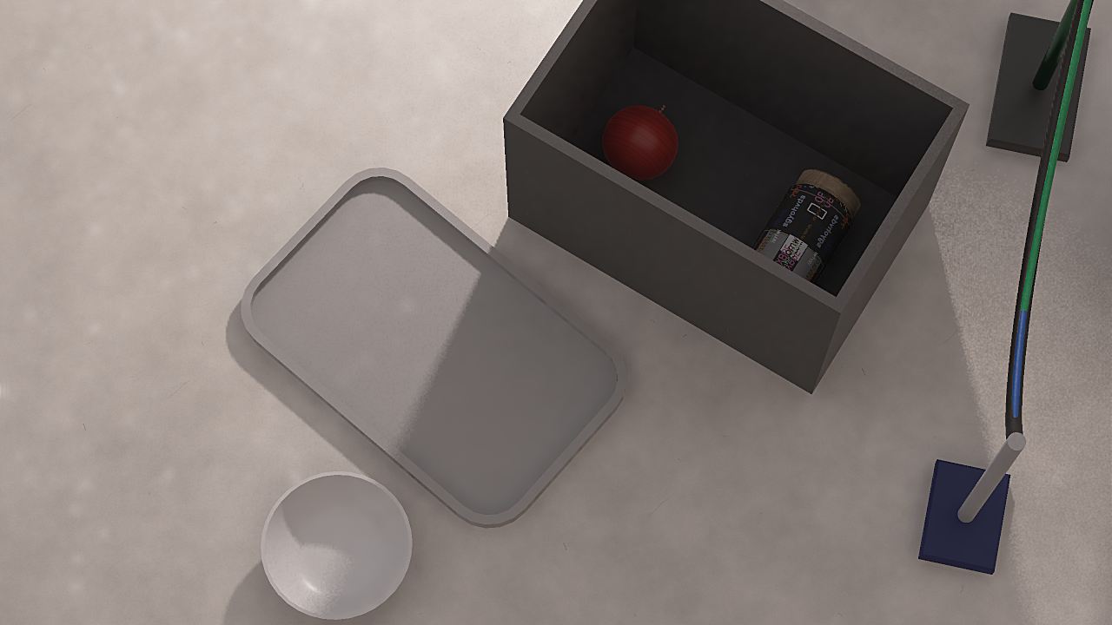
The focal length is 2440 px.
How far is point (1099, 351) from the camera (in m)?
2.050
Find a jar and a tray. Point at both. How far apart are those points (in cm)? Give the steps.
Jar: at (809, 224), depth ≈ 201.7 cm
Tray: at (434, 346), depth ≈ 204.9 cm
Gap in the image plane ≈ 32.8 cm
Depth gap = 204.9 - 201.7 = 3.2 cm
Straight-line distance = sqrt(gap in the image plane^2 + depth gap^2) = sqrt(32.8^2 + 3.2^2) = 33.0 cm
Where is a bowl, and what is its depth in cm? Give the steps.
Location: (336, 545)
Edges: (282, 598), (389, 491)
Size in pixels = sqrt((389 - 282)^2 + (598 - 491)^2) = 151 px
Real size ≈ 12.1 cm
Distance = focal length * real size / size in pixels = 2440 * 12.1 / 151 = 195.5 cm
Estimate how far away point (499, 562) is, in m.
1.995
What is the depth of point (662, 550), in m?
1.998
